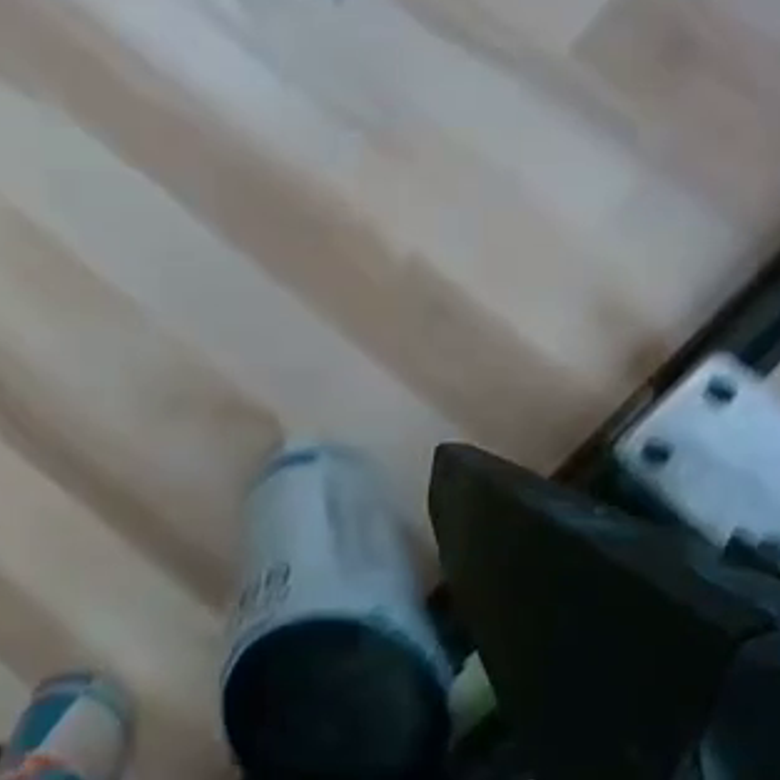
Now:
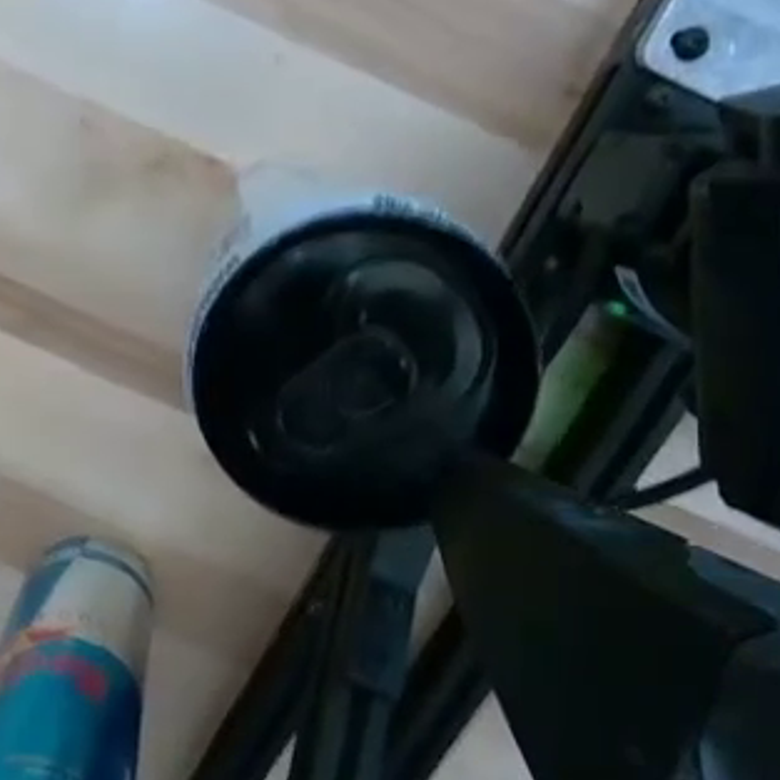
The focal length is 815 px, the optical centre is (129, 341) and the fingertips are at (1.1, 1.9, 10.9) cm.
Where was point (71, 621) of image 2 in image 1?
[67, 755]
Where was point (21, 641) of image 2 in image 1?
[26, 762]
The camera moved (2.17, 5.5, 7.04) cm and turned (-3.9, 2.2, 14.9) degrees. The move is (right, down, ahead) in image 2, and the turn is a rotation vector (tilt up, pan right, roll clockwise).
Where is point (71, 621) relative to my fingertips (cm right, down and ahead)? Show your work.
Match in image 1: (67, 755)
Lens distortion: small
With the camera's turn undone = (67, 755) rotated by (3.9, -2.2, -14.9) degrees = (137, 694)
Parallax in y = 694 − 621 = 73 px
Pixels from centre = 694 − 341 = 353 px
Depth = (focal length × move down − pixels from centre × move ahead) / parallax = (815 × 5.5 − 353 × 7.04) / 73 = (4482.5 − 2485.12) / 73 = 1997.38 / 73 = 27.4 cm
Right of the camera = (x − centre x) × depth / focal length = (71 − 129) × 27.4 / 815 = -1.9 cm
Down from the camera = (y − centre y) × depth / focal length = (621 − 341) × 27.4 / 815 = 9.4 cm
Offset = (right, down, depth) − fingertips = (-1.9, 9.4, 27.4) − (1.1, 1.9, 10.9) = (-3.0, 7.5, 16.5) cm
Would closing now pinch that exact spot? no
